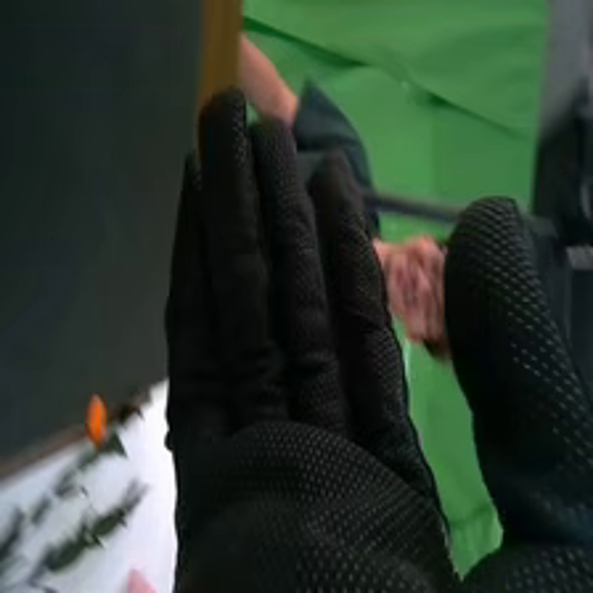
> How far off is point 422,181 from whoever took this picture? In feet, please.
4.9
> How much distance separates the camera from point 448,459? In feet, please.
4.3
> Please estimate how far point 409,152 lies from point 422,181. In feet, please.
0.4
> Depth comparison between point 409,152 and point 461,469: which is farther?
point 409,152
